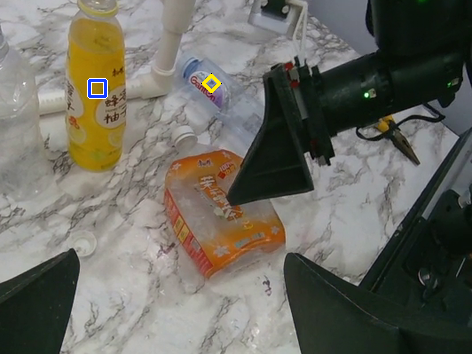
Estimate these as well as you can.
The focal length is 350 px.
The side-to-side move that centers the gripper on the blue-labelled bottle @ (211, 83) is 28 mm to the right.
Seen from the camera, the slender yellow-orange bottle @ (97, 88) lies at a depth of 321 mm.
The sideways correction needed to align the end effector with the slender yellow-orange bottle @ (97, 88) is 85 mm to the left.
